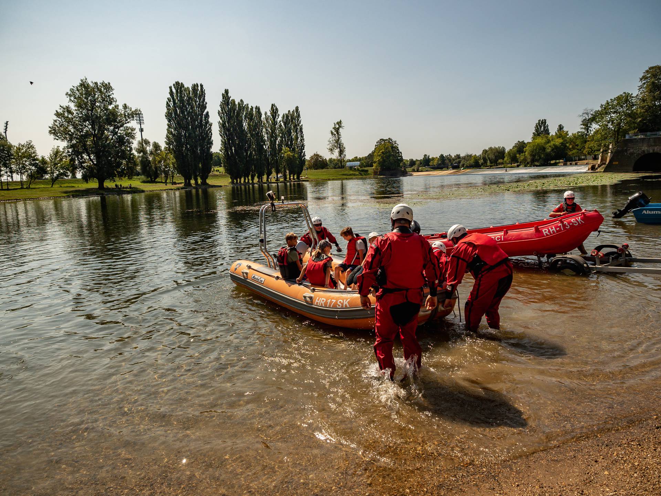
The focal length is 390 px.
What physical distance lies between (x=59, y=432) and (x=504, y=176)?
8432 cm

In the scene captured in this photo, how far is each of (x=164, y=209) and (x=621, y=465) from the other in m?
34.8

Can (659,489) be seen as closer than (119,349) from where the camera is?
Yes

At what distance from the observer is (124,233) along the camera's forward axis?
21.2m

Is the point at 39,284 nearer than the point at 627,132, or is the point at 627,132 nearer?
the point at 39,284

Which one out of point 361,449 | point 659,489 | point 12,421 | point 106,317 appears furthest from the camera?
point 106,317

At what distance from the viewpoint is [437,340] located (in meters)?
6.52

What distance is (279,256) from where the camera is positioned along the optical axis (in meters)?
8.73

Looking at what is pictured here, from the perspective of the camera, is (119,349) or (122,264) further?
(122,264)

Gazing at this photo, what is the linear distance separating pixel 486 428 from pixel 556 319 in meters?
3.95

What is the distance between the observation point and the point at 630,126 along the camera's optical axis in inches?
2400

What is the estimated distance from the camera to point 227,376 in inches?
231

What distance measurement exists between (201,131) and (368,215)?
50564 mm

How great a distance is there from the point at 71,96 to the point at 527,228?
7101 cm

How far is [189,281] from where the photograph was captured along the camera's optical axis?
11359 millimetres

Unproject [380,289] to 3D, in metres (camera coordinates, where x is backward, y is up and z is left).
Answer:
(-4.80, -0.51, -0.63)

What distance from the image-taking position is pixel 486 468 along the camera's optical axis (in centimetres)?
358

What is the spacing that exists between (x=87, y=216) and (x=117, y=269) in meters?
20.5

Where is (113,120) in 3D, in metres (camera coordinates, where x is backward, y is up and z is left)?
(-62.19, 20.62, 35.06)

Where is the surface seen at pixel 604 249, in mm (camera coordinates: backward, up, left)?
(-10594, -33, -7513)

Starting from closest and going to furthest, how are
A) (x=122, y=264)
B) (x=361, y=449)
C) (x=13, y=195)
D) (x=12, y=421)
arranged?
(x=361, y=449), (x=12, y=421), (x=122, y=264), (x=13, y=195)

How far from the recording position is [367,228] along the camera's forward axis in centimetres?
1984

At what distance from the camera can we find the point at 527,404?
4.53 metres
